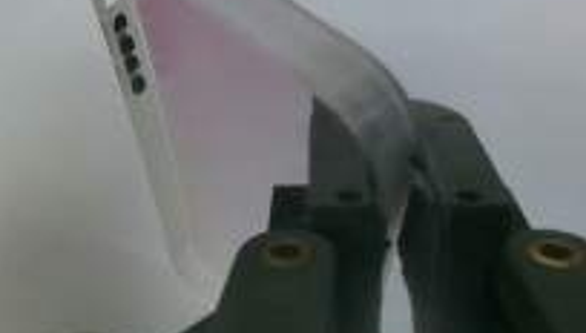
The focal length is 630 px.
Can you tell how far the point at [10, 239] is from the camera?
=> It's 13.2 in away.
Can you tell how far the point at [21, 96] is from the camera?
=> It's 16.0 in away.
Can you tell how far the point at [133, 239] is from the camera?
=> It's 11.8 in away.
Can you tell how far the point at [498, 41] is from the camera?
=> It's 10.8 in away.
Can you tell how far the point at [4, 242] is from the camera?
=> It's 13.3 in away.
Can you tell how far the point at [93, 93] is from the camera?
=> It's 14.8 in away.
